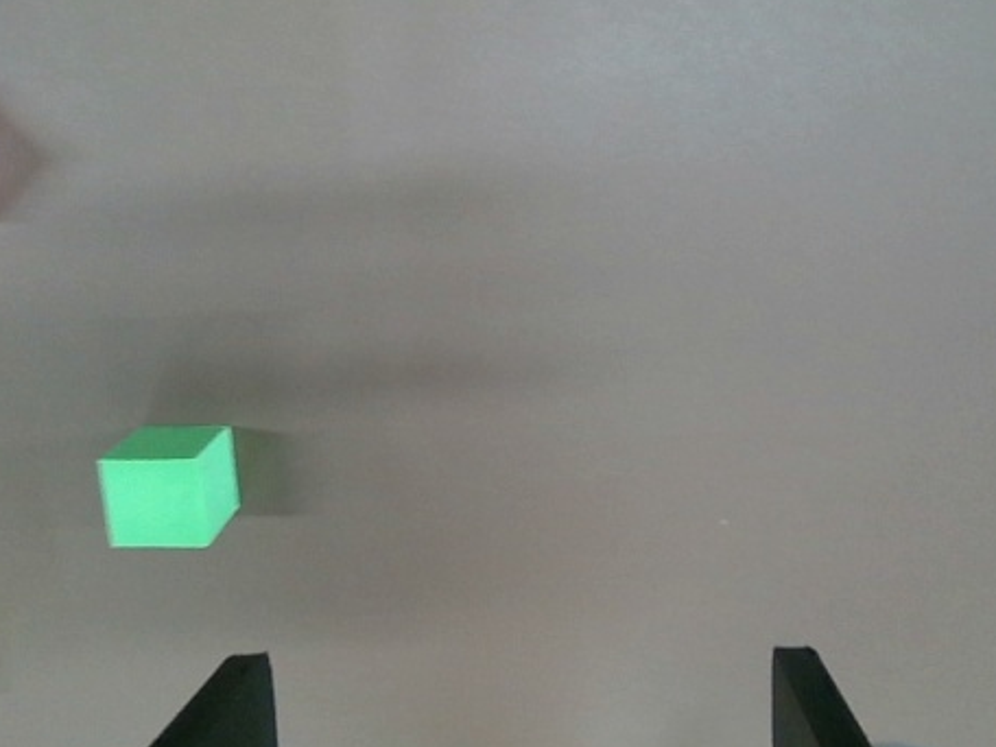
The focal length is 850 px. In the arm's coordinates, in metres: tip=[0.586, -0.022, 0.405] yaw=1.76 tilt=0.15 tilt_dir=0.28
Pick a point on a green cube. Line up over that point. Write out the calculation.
Green cube: at (169, 483)
Spot straight below the gripper: (547, 283)
Offset right in the picture ≈ -0.237 m
Offset up in the picture ≈ -0.111 m
Picture right, in the arm's axes = (cos(yaw), sin(yaw)) = (cos(1.76), sin(1.76)) = (-0.188, 0.982)
Picture up, in the arm's axes = (-sin(yaw), cos(yaw)) = (-0.982, -0.188)
Move = offset right * picture right + offset up * picture up = -0.237 * (-0.188, 0.982) + (-0.111) * (-0.982, -0.188) = (0.154, -0.212) m
Target = tip + move = (0.586, -0.022) + (0.154, -0.212) = (0.740, -0.234) m
Length of the move = sqrt(0.154^2 + (-0.212)^2) = 0.262 m
Already lined up (within 0.02 m)? 0.262 >= 0.02, so no
